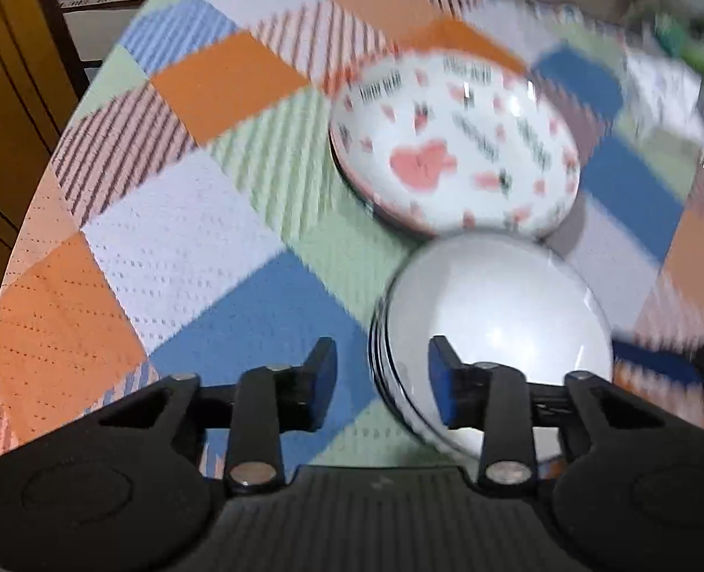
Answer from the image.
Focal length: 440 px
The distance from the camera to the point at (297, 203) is 32.2 cm.
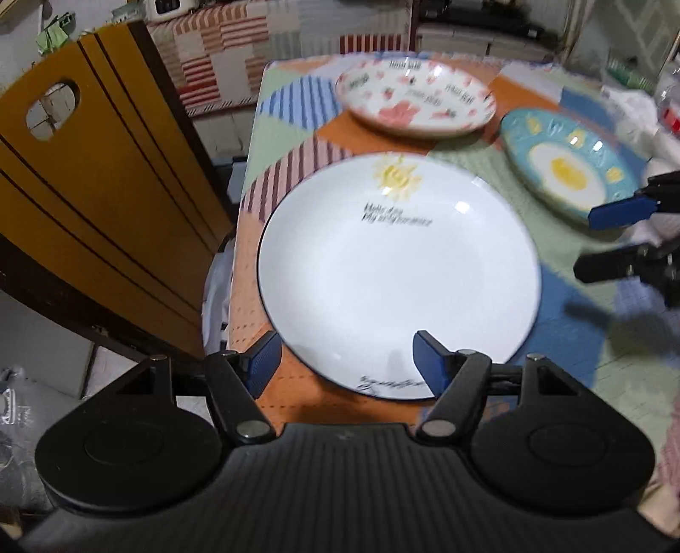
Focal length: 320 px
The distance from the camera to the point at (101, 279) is 27.9 cm.
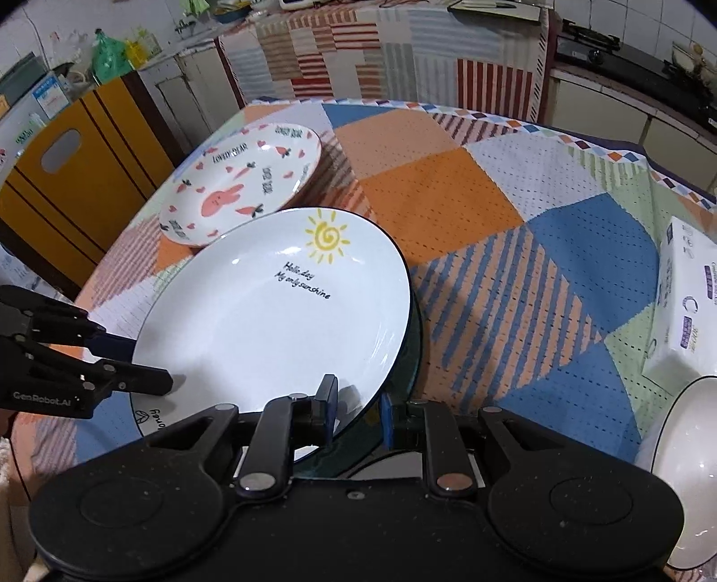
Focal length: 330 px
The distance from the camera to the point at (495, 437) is 7.3 cm.
